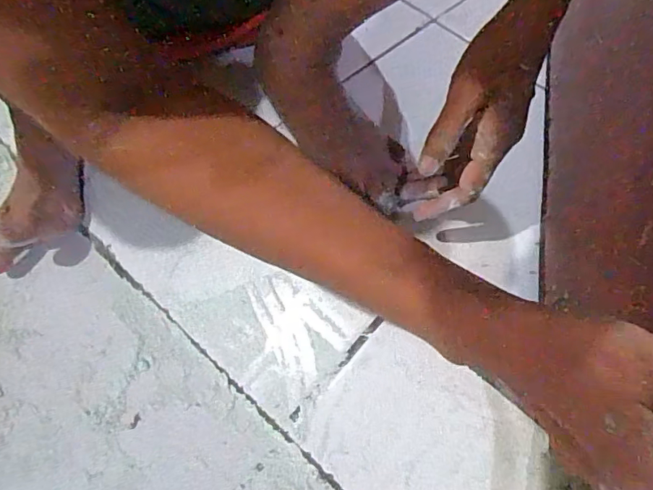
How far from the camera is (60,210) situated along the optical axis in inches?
17.50

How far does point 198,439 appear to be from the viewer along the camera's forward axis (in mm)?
367

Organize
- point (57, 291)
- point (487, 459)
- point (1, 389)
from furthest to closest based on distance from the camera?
point (57, 291), point (1, 389), point (487, 459)

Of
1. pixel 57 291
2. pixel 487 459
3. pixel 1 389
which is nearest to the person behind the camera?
pixel 487 459

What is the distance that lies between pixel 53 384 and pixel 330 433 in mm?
224

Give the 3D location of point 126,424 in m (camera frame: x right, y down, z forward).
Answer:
(-0.154, 0.140, 0.368)

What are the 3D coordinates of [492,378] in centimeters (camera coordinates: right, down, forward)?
(12.1, 9.9, 34.7)

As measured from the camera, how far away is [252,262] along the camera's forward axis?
1.343ft

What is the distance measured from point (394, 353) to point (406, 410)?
0.043 metres

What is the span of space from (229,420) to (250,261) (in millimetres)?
129

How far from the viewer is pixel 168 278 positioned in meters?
0.425

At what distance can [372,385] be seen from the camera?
36.4 cm

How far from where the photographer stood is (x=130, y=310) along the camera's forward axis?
42.3cm

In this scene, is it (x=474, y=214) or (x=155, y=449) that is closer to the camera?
(x=155, y=449)

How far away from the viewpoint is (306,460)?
0.359m

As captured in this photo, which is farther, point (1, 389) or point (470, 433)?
point (1, 389)

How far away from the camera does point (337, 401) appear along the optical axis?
1.189ft

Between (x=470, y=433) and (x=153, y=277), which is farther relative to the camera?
(x=153, y=277)

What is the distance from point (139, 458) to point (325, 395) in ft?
0.483

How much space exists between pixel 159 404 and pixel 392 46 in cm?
43.6

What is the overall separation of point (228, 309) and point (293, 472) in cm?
14.0

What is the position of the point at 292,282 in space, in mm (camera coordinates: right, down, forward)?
(-27, 32, 394)

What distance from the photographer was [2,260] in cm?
43.2
